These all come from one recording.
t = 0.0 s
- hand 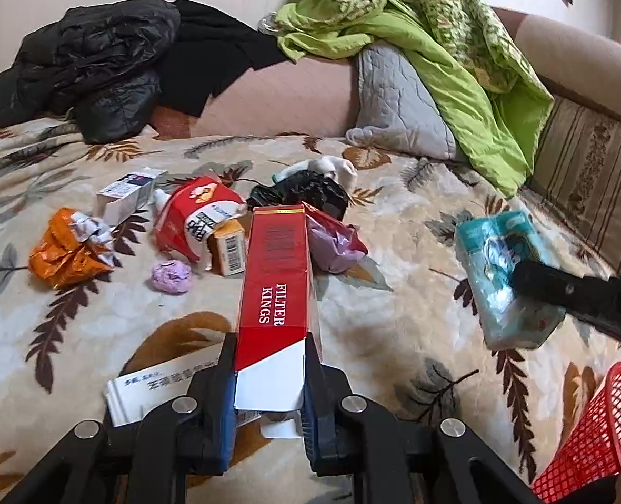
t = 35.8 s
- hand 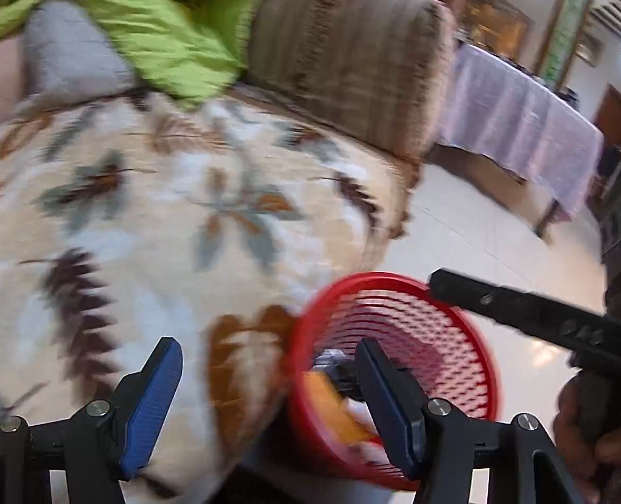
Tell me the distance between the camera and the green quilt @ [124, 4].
0.43 m
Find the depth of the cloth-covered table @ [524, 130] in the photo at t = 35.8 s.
1.40 m
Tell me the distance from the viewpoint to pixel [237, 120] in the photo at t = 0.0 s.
0.64 m
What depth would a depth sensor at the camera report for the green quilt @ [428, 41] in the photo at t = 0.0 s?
0.64 m
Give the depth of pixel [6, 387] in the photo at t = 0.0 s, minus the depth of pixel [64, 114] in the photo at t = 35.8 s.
-0.31 m
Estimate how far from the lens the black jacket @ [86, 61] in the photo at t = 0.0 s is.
0.43 m
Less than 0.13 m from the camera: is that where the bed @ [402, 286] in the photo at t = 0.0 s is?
no
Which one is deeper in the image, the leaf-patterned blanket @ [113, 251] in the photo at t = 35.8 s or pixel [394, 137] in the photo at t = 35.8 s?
pixel [394, 137] in the photo at t = 35.8 s
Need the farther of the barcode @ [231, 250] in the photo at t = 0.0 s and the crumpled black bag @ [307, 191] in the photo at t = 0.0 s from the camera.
the crumpled black bag
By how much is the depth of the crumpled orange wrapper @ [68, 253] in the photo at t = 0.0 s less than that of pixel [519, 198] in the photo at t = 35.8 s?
1.70 m
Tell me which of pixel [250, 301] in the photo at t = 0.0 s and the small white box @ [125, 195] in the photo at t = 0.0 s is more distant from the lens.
the small white box @ [125, 195] in the photo at t = 0.0 s
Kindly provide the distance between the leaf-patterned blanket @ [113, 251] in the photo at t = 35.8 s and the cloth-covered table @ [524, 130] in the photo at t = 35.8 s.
1.90 m
